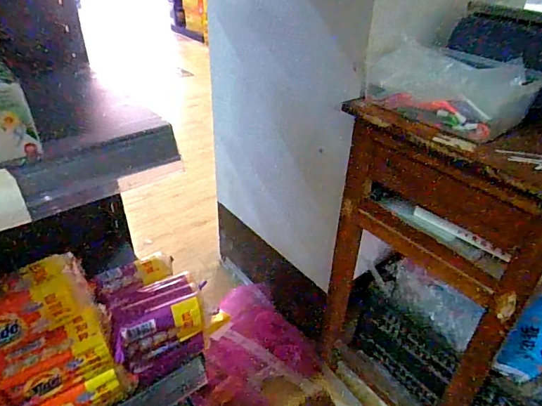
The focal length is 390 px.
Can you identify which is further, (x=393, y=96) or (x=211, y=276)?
(x=211, y=276)

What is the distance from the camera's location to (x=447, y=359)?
825mm

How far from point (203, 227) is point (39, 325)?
1097 mm

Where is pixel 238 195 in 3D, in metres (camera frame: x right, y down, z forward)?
(-0.097, -0.023, 1.208)

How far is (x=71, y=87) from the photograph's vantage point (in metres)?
0.607

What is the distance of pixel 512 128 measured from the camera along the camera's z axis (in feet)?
1.742

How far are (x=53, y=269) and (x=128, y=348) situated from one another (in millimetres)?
133

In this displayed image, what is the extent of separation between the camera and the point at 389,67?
598 millimetres

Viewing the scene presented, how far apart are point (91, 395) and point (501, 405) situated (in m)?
0.743

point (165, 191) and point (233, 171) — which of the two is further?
point (165, 191)

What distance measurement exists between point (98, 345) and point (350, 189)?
48.6cm

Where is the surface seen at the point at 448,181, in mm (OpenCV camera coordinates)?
(283, -34, 614)

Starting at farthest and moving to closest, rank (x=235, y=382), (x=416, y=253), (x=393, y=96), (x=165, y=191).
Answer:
(x=165, y=191), (x=235, y=382), (x=416, y=253), (x=393, y=96)

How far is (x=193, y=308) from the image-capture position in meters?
0.527

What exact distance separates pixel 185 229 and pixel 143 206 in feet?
0.799

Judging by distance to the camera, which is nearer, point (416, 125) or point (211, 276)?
point (416, 125)

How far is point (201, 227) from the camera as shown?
1562mm

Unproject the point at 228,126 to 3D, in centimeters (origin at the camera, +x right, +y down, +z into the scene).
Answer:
(-11.5, -20.9, 107.5)

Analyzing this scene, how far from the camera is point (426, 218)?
66.9 cm

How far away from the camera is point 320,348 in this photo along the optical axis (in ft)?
3.369

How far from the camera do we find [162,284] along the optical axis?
1.786 feet

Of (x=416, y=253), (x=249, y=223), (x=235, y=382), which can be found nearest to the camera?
(x=416, y=253)

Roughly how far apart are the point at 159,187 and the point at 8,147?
57.41 inches
